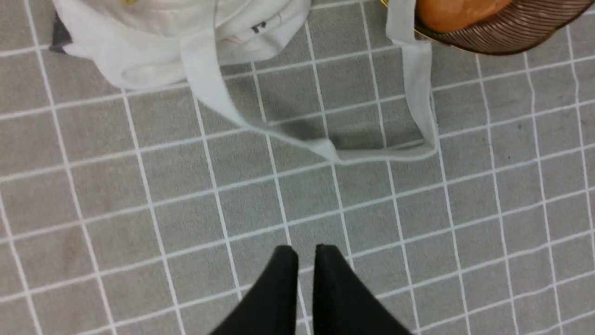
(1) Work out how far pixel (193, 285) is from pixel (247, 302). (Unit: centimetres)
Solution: Estimated: 25.2 centimeters.
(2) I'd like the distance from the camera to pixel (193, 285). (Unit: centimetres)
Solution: I'd say 31.9 centimeters.
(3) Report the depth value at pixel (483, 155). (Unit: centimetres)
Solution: 36.4 centimeters.
